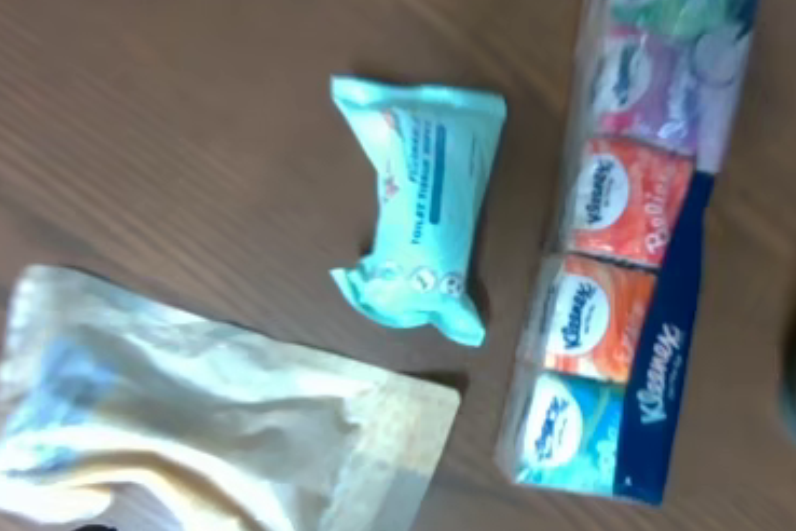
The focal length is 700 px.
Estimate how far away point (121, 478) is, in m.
0.305
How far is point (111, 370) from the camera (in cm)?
32.7
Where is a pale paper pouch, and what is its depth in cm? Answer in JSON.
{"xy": [279, 439], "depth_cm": 33.5}
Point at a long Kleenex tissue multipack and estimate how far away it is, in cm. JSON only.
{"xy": [592, 413], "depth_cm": 31.3}
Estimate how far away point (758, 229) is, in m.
0.380
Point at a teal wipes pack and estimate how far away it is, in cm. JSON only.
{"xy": [428, 126], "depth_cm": 32.8}
